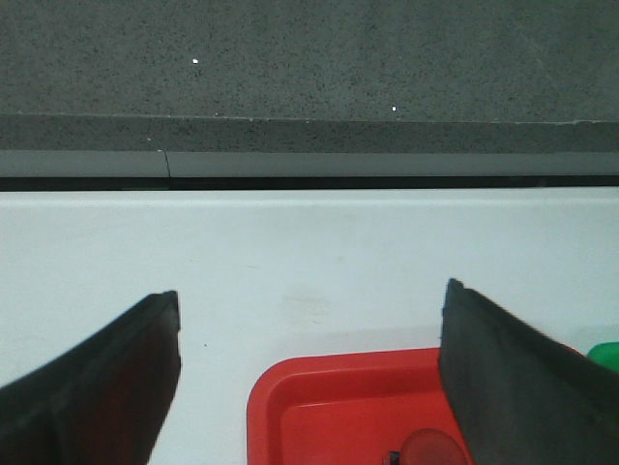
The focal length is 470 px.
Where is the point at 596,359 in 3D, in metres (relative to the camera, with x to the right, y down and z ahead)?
(0.221, 0.115, 0.370)

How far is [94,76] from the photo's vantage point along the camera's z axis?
42.1cm

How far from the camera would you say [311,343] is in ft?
1.26

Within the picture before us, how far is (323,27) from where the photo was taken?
1.665 feet

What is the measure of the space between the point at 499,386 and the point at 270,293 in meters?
0.33

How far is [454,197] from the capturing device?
50.0 cm

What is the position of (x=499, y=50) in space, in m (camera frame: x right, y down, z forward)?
(0.201, -0.170, 0.508)

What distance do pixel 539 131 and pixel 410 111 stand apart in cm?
12.5

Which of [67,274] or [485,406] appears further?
[67,274]

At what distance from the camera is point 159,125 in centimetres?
40.2

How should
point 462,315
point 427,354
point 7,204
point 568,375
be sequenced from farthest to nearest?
point 7,204, point 427,354, point 462,315, point 568,375

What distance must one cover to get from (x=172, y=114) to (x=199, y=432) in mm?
247

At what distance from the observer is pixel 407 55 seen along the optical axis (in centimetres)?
48.7

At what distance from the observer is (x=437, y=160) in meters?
0.48

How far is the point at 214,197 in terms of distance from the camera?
18.64 inches

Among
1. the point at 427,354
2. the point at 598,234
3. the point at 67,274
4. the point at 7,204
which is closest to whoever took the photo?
the point at 427,354

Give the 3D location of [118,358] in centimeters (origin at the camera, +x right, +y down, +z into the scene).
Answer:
(-3.3, 2.5, 8.2)

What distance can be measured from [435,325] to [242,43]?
0.32m

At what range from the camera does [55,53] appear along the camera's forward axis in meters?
0.44

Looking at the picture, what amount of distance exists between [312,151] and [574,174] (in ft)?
1.00

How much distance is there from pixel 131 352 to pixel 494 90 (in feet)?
1.49

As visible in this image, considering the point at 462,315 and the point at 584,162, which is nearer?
the point at 462,315

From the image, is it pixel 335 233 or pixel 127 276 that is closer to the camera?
pixel 127 276
